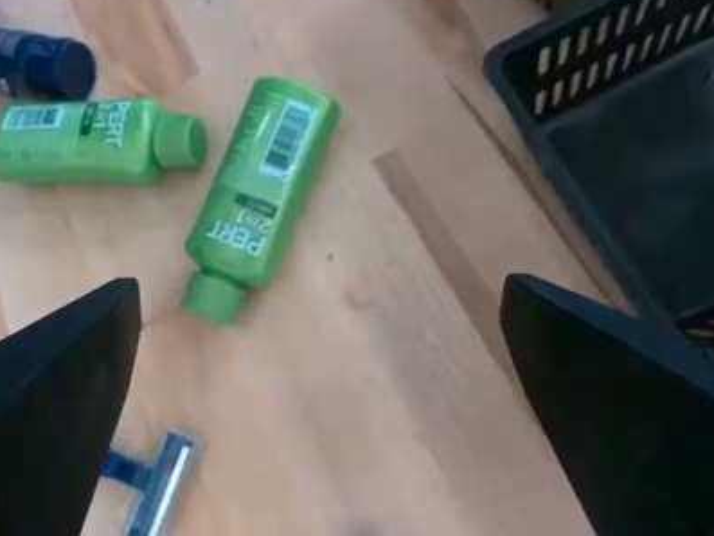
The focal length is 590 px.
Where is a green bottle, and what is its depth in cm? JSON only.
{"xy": [285, 132], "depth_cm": 22.4}
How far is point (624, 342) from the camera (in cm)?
7.8
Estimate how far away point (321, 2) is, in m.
0.266
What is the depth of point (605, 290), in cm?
20.5
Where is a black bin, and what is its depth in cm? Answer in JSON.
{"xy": [680, 87], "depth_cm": 21.3}
